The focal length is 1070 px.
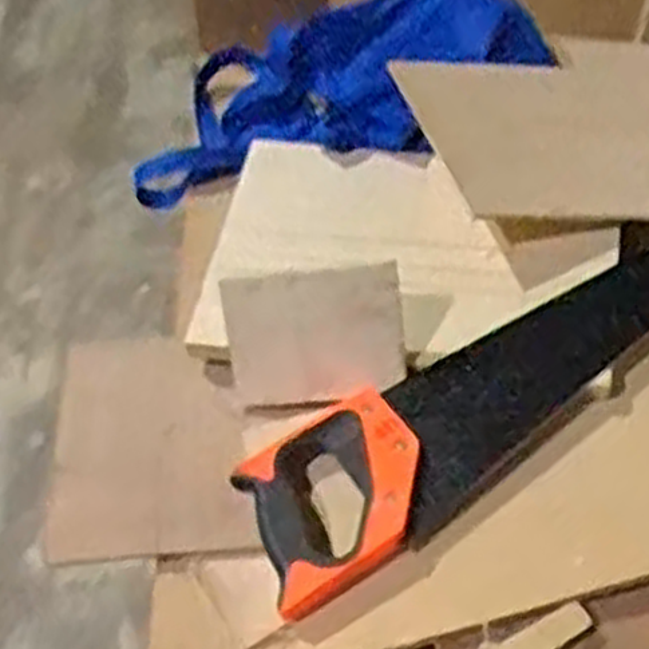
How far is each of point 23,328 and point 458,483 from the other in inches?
47.30

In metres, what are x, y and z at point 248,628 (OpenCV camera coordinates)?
(-0.051, 0.203, 0.698)

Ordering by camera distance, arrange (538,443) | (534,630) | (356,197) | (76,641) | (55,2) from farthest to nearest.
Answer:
(55,2) > (76,641) > (356,197) > (538,443) > (534,630)

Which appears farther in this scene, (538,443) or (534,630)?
(538,443)

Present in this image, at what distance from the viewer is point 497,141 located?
0.863 metres

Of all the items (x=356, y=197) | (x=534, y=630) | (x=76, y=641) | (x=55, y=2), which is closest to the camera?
(x=534, y=630)

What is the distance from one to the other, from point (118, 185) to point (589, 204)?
118.3 cm

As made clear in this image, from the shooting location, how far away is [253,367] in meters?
0.795

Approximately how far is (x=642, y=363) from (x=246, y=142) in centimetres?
38.2

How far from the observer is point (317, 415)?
2.473 ft

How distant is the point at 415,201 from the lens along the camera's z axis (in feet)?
2.737

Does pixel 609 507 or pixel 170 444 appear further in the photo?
pixel 170 444

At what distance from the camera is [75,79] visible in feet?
6.234

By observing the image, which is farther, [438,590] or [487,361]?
[487,361]

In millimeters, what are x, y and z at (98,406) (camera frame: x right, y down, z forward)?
(-181, 66, 863)

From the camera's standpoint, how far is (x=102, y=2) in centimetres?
184.5

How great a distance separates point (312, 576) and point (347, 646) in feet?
0.170

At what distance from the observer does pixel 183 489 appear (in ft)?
2.500

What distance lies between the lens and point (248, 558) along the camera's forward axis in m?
0.717

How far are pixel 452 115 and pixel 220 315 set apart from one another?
25.5 cm

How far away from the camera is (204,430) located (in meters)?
0.790

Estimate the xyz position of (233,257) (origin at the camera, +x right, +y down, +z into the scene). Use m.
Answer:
(-0.068, -0.049, 0.820)

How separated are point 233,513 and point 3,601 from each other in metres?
0.979
